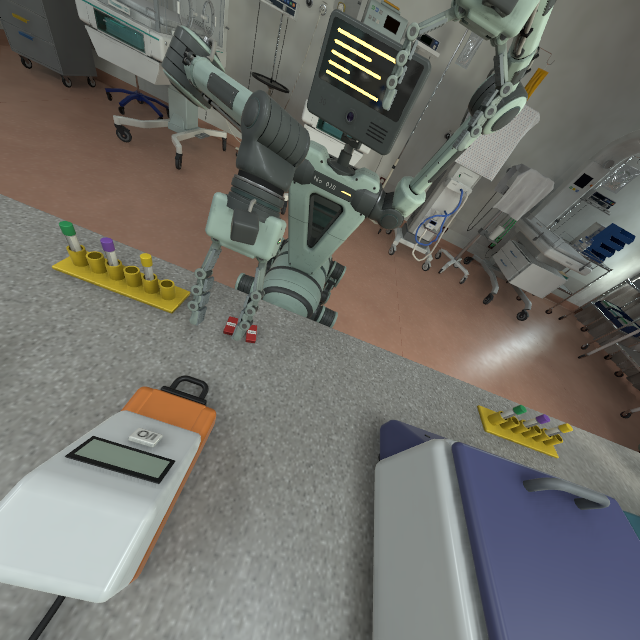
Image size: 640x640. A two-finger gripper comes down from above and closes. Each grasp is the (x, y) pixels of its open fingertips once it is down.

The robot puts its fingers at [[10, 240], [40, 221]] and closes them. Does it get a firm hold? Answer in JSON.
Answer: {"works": false, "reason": "misses"}

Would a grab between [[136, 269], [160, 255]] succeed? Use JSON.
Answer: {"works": false, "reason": "off_balance"}

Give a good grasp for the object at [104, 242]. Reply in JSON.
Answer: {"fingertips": [[96, 247], [131, 259]]}

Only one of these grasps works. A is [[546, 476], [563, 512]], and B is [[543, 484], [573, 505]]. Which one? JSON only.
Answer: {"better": "A", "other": "too_narrow"}

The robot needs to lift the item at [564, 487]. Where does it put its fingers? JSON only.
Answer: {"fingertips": [[546, 466], [569, 525]]}

